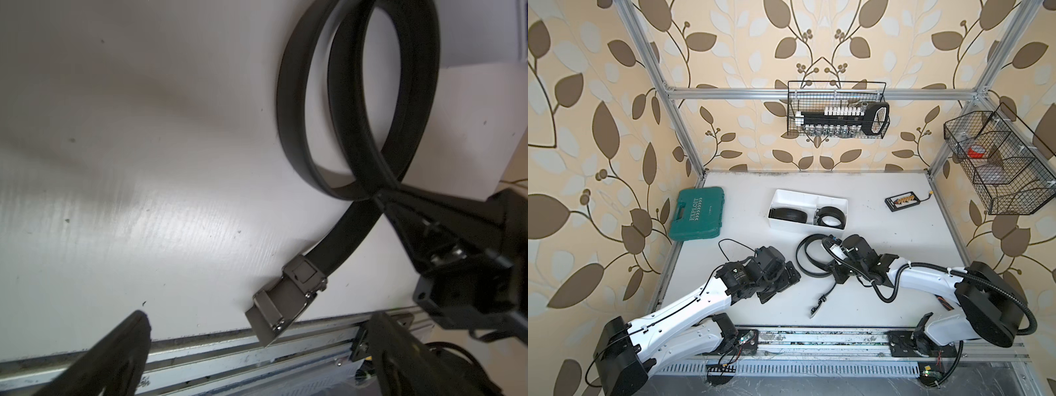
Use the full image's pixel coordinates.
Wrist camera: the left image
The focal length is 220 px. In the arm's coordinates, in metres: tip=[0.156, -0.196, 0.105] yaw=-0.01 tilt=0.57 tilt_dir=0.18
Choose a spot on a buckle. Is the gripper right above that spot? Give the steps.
Buckle: pixel (286, 301)
Where the gripper would land: (195, 228)
Gap right in the picture ~ 0.073 m
Gap up in the picture ~ -0.086 m
Picture right, in the arm's axes = (cos(yaw), sin(yaw)) = (cos(-0.01), sin(-0.01)) = (1.000, -0.010)
Picture up, in the arm's axes = (-sin(yaw), cos(yaw)) = (0.010, 1.000)
Move = gap right * picture right + gap up * picture up = 0.073 * (1.000, -0.010) + (-0.086) * (0.010, 1.000) = (0.072, -0.087) m
Target = tip + move = (0.156, -0.196) + (0.072, -0.087) = (0.228, -0.283) m
Length of the move = sqrt(0.072**2 + (-0.087)**2) = 0.113 m
Lined up (within 0.02 m)? 0.113 >= 0.02, so no
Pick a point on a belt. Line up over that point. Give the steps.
Belt: pixel (293, 113)
Where the gripper would land: (195, 228)
Gap right in the picture ~ 0.074 m
Gap up in the picture ~ 0.076 m
Picture right, in the arm's axes = (cos(yaw), sin(yaw)) = (cos(-0.01), sin(-0.01)) = (1.000, -0.010)
Picture up, in the arm's axes = (-sin(yaw), cos(yaw)) = (0.010, 1.000)
Move = gap right * picture right + gap up * picture up = 0.074 * (1.000, -0.010) + 0.076 * (0.010, 1.000) = (0.075, 0.075) m
Target = tip + move = (0.156, -0.196) + (0.075, 0.075) = (0.231, -0.121) m
Length of the move = sqrt(0.075**2 + 0.075**2) = 0.106 m
Lined up before moving (within 0.02 m)? 0.106 >= 0.02, so no
